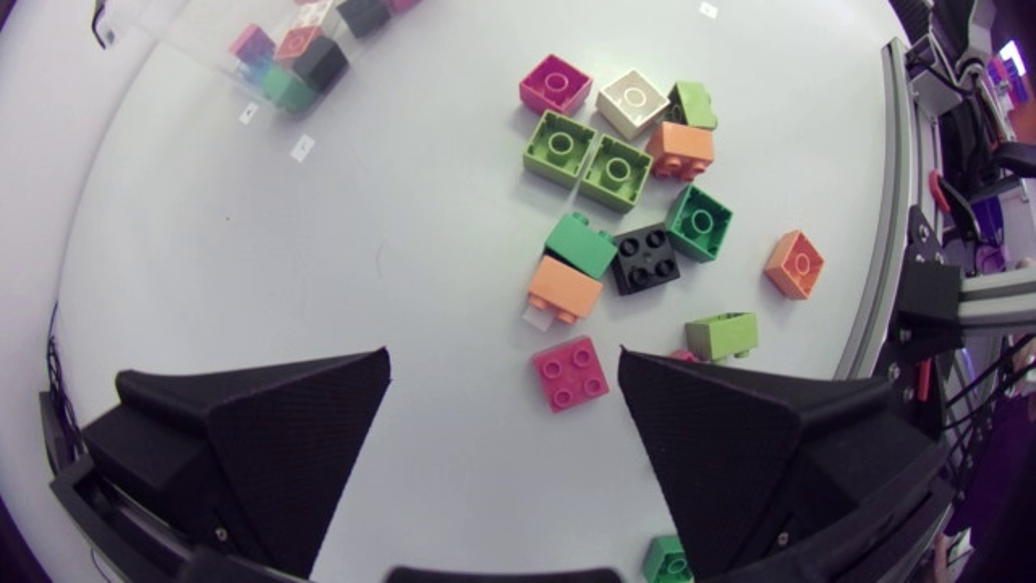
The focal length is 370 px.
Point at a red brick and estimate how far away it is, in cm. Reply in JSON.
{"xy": [570, 376], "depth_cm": 17.7}
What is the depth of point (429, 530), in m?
0.189
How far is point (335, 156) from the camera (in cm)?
22.2
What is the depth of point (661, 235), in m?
0.182
